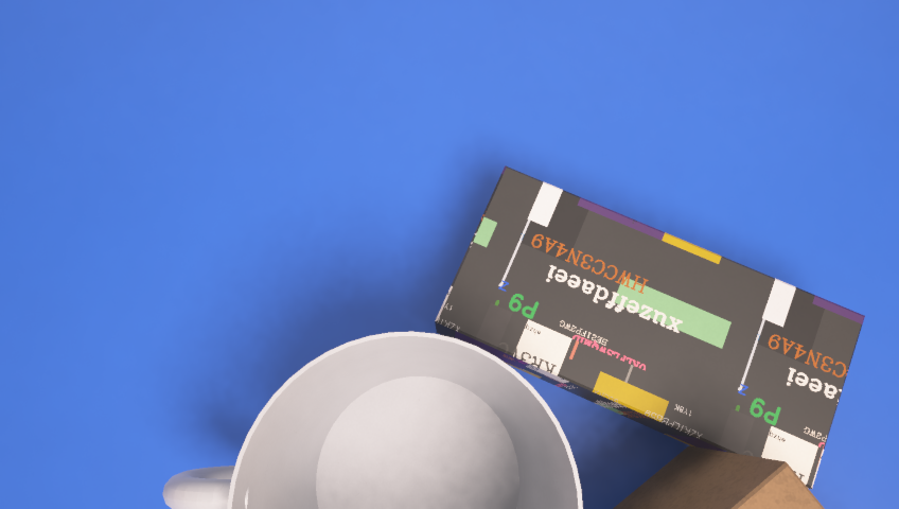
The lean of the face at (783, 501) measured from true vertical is 90°.
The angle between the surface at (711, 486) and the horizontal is 90°.
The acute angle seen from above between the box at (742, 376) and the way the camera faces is 66°.
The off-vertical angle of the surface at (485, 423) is 90°.
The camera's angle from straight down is 13°.
